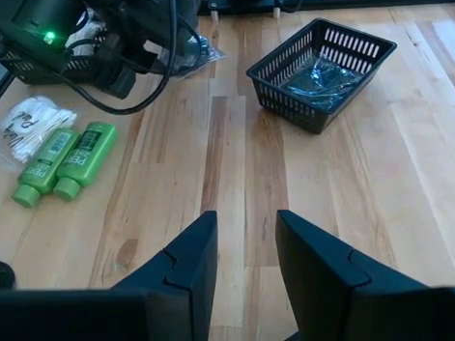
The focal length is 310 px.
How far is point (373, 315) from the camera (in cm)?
5.1
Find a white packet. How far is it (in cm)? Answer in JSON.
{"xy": [36, 117], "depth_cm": 38.2}
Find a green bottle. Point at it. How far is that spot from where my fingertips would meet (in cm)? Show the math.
Where the fingertips would meet: pixel (252, 220), depth ≈ 10.9 cm
Green bottle: pixel (76, 172), depth ≈ 32.7 cm
Forward = object depth - fingertip depth = 32.7 - 10.9 = 21.8 cm
Right of the fingertips ≈ -16.3 cm
Down from the fingertips ≈ -1.3 cm
Straight-line distance = √(forward² + right² + down²) = √(21.8² + (-16.3)² + (-1.3)²) = 27.3 cm
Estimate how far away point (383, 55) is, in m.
0.383
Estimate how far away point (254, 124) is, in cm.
38.1
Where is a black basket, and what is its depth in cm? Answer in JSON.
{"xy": [357, 50], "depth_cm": 40.2}
